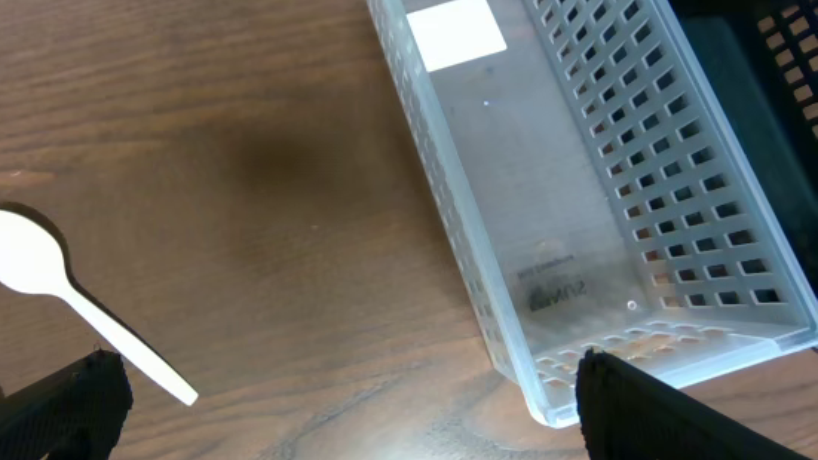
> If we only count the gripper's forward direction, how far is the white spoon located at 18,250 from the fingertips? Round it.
Looks like 18 cm.
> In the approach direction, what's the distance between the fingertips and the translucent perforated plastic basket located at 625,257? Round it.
Estimated 18 cm.
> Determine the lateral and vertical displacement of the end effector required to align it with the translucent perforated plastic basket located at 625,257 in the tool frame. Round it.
Move 17 cm right and 8 cm down.
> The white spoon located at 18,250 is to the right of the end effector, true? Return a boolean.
False
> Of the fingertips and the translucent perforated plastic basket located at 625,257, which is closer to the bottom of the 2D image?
The fingertips are nearer the bottom of the 2D image than the translucent perforated plastic basket located at 625,257.
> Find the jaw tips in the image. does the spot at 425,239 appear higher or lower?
In the image, the spot at 425,239 appears higher than the jaw tips.
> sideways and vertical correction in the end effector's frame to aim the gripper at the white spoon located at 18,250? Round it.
Move 20 cm left and 8 cm down.
